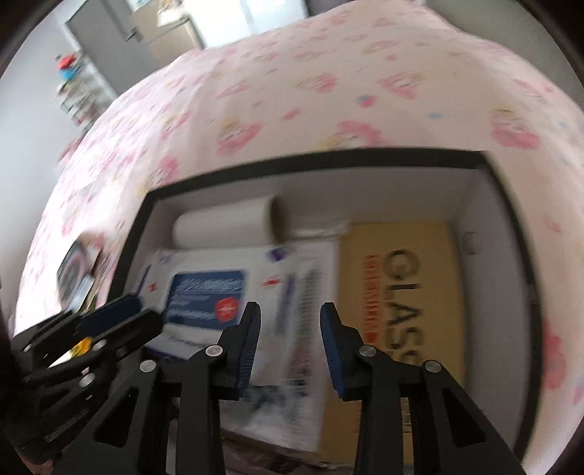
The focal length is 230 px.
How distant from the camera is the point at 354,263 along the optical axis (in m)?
0.184

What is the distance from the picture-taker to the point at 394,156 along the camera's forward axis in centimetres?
12.7

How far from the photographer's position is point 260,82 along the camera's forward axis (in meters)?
0.405

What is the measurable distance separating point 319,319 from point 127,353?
0.426 ft

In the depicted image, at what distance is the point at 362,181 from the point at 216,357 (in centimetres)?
14.3

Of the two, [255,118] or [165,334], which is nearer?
[165,334]

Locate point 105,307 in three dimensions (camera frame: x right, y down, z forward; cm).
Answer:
(-13.1, 4.1, 11.7)

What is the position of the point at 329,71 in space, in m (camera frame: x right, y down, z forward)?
(0.083, -0.371, 0.355)

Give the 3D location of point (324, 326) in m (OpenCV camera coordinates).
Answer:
(0.017, 0.037, 0.103)

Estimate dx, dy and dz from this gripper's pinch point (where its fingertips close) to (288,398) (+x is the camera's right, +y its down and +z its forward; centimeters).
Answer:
(-0.2, 7.0, 0.7)

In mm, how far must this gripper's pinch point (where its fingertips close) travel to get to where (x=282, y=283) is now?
24

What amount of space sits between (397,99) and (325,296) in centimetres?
30.6

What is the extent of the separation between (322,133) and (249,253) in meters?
0.215

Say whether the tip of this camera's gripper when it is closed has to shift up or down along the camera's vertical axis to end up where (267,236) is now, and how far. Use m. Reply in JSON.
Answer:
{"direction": "up", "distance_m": 0.047}

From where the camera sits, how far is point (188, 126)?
38.0 centimetres

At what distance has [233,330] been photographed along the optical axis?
9.2cm

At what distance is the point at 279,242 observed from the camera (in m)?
0.179

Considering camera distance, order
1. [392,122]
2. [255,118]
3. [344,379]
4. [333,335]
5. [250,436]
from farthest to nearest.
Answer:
[255,118] > [392,122] > [250,436] > [333,335] > [344,379]

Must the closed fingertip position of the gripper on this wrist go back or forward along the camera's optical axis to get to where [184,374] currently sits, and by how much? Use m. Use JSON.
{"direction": "back", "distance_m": 0.068}

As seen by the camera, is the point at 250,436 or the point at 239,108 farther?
the point at 239,108

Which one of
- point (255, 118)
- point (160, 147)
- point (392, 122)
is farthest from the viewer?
point (160, 147)

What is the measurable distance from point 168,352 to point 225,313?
5.9cm

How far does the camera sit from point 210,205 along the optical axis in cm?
19.6

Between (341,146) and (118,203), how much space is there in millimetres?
414

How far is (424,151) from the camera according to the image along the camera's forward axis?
4.66 inches

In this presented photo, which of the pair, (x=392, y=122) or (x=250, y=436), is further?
(x=392, y=122)

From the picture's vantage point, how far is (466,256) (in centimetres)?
15.2
